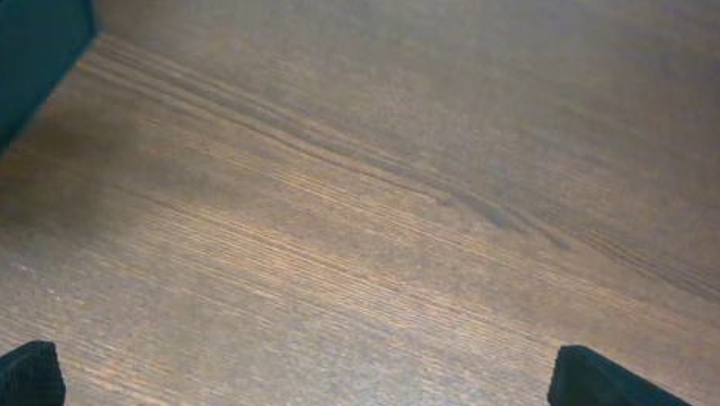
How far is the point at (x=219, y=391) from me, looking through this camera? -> About 27.6 cm from the camera.
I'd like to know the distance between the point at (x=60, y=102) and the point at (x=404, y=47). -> roughly 26.6 cm
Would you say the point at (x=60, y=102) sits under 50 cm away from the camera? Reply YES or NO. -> YES
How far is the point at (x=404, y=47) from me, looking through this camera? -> Approximately 42.3 cm.
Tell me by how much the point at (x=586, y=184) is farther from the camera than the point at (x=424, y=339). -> That's about 9.6 cm.
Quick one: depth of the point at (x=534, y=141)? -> 42.5 cm, roughly.
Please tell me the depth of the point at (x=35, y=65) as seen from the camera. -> Somewhere near 28.2 cm.
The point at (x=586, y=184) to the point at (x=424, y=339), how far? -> That's roughly 19.6 cm.
